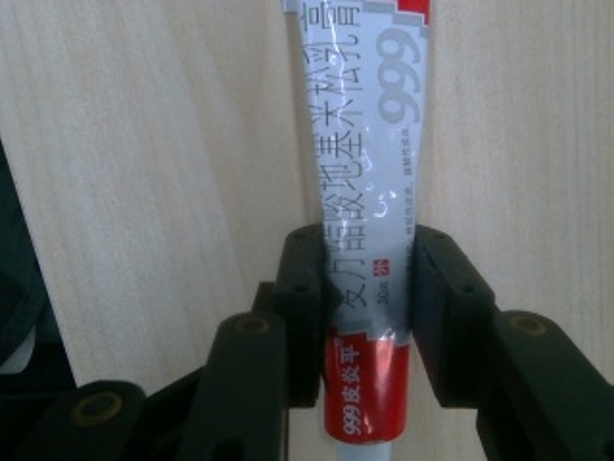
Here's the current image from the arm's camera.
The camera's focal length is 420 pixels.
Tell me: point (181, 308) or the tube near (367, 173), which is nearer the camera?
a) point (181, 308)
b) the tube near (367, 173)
b

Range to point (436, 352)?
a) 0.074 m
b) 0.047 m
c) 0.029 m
a

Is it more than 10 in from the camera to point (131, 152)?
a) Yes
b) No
b

